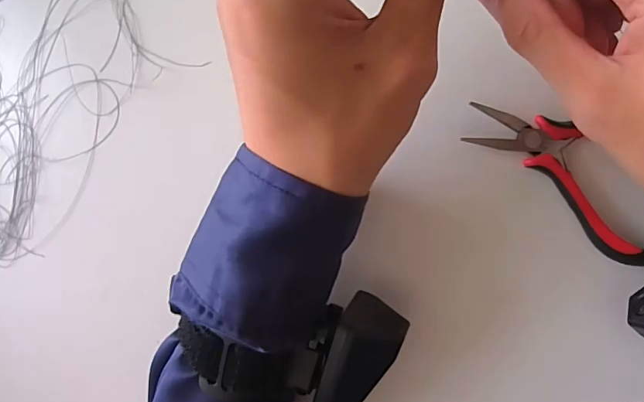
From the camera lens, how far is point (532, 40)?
14.3 cm

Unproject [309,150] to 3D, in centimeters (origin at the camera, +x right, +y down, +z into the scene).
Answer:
(-0.4, -1.6, 15.5)

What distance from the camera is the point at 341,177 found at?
0.16 m

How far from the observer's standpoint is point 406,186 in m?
0.23

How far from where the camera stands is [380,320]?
20.2 centimetres

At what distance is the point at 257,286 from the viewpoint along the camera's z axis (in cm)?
17.0

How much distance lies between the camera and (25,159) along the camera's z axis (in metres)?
0.29

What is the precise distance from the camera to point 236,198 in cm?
17.3

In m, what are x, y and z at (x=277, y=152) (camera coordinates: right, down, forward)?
(-0.015, -0.017, 0.160)

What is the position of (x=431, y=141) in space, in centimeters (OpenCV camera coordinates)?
(5.3, -3.0, 22.7)

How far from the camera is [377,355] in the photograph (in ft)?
0.64

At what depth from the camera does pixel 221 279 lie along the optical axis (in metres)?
0.17
